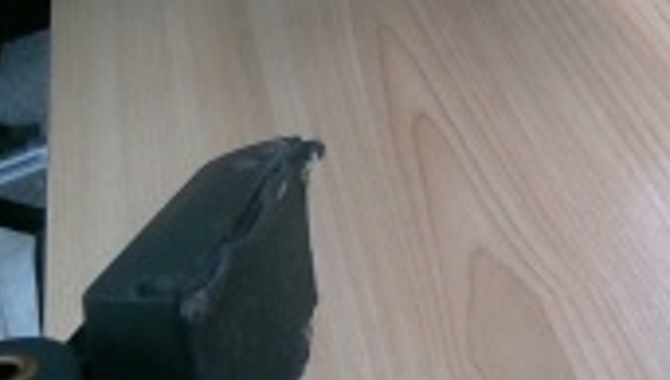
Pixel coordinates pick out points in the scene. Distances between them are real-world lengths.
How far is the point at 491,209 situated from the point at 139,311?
18.1 cm

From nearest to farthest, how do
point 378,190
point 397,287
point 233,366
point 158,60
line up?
1. point 233,366
2. point 397,287
3. point 378,190
4. point 158,60

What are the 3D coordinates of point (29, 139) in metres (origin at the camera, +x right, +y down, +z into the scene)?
(-0.405, -0.072, 1.262)

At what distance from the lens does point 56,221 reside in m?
0.296

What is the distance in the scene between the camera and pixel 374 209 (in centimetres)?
25.7

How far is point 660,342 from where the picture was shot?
0.202 metres

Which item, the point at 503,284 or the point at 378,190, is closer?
the point at 503,284

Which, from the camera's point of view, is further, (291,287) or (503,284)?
(503,284)

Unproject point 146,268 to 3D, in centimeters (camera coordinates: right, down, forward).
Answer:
(-1.5, 0.7, 7.8)

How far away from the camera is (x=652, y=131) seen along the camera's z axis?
0.241 m

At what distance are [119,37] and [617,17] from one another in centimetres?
19.2

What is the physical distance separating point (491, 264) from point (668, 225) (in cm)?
5.0

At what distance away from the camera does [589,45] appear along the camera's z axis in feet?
0.888

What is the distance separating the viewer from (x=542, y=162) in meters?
0.248

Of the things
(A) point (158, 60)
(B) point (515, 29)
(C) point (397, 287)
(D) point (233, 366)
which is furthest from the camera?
(A) point (158, 60)

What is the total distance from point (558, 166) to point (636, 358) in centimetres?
6.5

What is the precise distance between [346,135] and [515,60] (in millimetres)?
61

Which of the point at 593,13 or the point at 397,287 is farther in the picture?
the point at 593,13

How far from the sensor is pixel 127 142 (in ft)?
1.015

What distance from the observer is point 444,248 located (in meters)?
0.241

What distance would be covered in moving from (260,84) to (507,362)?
5.59 inches

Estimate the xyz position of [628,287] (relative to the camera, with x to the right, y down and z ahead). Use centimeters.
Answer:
(7.7, 2.6, 21.4)

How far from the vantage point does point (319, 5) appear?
326 mm
